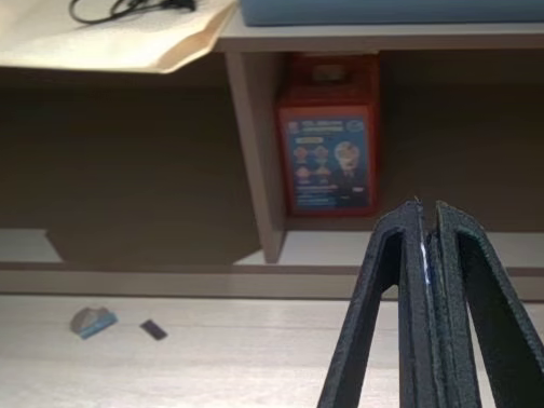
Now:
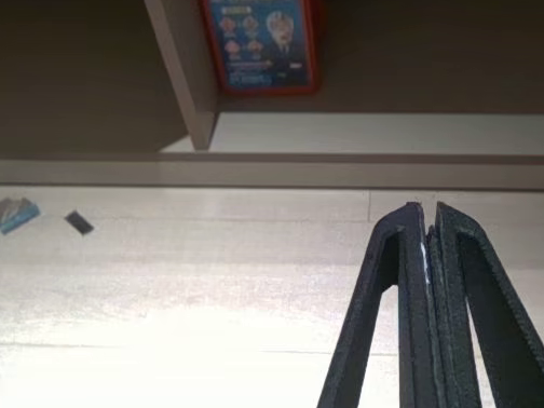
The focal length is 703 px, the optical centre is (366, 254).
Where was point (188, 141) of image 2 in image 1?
[260, 255]
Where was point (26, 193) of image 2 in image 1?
[105, 303]
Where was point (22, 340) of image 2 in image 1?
out of view
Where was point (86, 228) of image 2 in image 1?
[161, 334]
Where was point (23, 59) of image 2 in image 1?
[109, 186]
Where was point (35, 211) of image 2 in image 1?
[112, 319]
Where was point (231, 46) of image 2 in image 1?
[302, 172]
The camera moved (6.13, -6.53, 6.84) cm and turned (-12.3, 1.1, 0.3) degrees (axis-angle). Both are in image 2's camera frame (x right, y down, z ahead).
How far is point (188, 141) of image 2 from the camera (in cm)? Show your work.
Match in image 1: (260, 255)
Lens distortion: small
Corrected for the turn = (260, 255) rotated by (12.3, -1.1, -0.3) degrees = (243, 102)
Parallax in x = 243 - 188 = 55 px
Pixels from centre = 243 - 366 = -123 px
Depth = (focal length · move right - pixels from centre · move ahead) / parallax = (703 · 6.13 - (-123) · 6.84) / 55 = (4309.39 - (-841.32)) / 55 = 5150.71 / 55 = 93.6 cm
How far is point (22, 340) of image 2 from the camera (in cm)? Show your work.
Match in image 1: out of view, so can't triangulate
Depth by eye ≈ 85.6 cm
